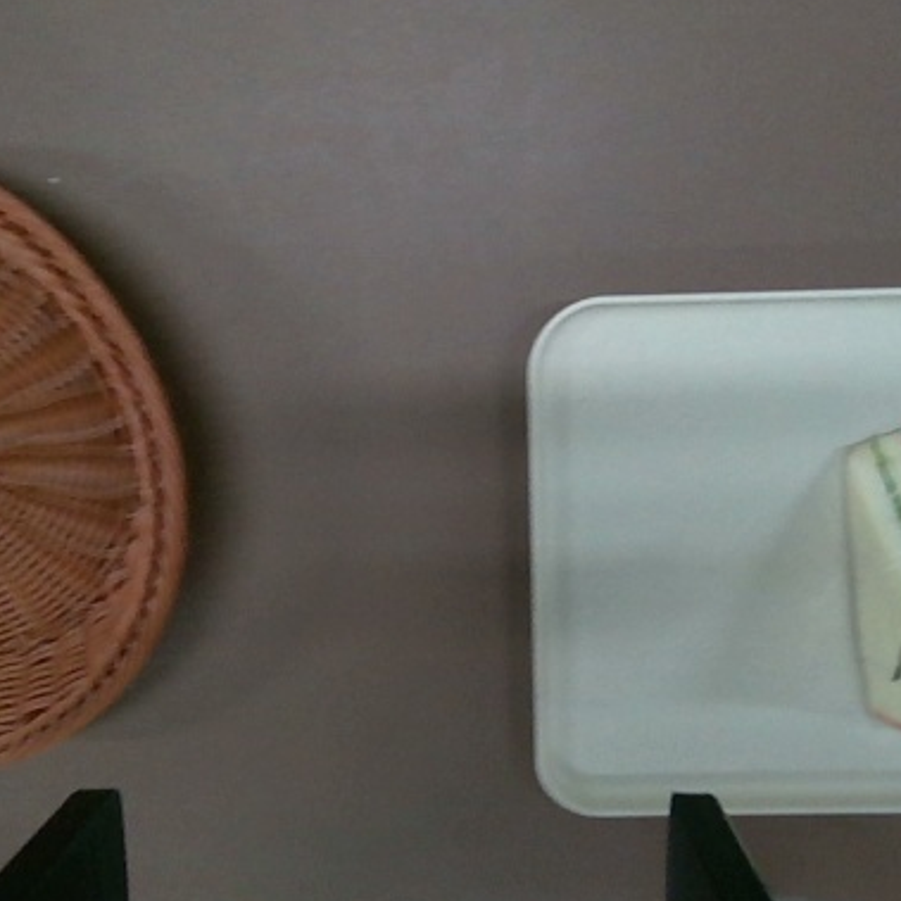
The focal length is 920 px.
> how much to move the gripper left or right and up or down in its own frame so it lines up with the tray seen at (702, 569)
right: 5.0 inches; down: 1.0 inches
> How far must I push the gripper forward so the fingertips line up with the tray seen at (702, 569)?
11.2 inches
